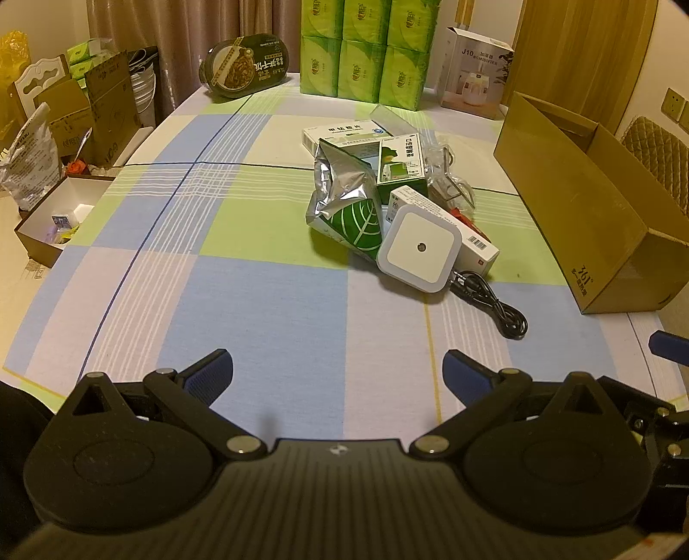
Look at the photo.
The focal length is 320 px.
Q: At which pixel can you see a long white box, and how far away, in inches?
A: (470,238), 10 inches
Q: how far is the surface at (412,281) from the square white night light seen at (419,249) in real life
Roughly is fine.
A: About 1 inch.
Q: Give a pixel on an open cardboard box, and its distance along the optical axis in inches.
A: (573,203), 11 inches
